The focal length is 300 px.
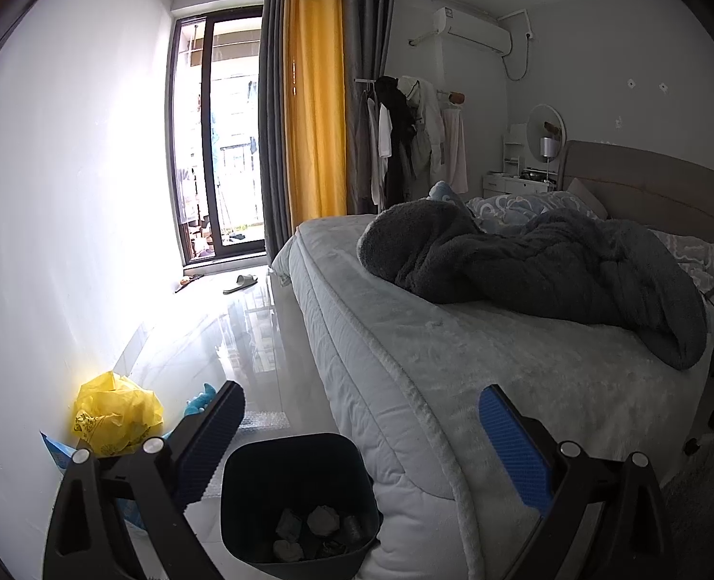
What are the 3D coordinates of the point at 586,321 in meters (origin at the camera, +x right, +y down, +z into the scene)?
(0.443, 0.055, 0.438)

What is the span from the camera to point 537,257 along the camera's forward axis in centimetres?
52.2

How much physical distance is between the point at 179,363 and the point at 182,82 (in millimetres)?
2182

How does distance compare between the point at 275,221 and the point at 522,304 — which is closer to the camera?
the point at 522,304

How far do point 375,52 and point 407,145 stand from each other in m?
0.853

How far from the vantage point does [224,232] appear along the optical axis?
2265mm

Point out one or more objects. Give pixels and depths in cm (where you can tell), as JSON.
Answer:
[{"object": "slipper", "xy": [240, 283], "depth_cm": 182.8}, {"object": "dark fleece blanket", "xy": [530, 263], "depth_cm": 51.3}, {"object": "clothes rack", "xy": [406, 139], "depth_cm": 186.4}, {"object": "crumpled yellow plastic bag", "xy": [116, 416]}, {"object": "dark bin", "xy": [299, 507], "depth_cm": 50.8}, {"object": "bed", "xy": [458, 368], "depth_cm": 33.5}]

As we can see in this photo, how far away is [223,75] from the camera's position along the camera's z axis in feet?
5.669

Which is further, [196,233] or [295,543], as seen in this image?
[196,233]

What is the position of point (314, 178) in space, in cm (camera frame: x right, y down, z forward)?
(-29.4, -77.9, 193.1)

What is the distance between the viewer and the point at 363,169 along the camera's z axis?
193.4 centimetres

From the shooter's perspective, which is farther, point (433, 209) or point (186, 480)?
point (433, 209)

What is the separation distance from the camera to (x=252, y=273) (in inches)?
80.45

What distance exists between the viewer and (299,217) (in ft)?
6.692

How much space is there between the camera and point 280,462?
0.440 meters

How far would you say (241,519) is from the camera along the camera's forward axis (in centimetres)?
33.6

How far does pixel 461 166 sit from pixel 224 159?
73.88 inches

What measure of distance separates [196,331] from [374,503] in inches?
50.97
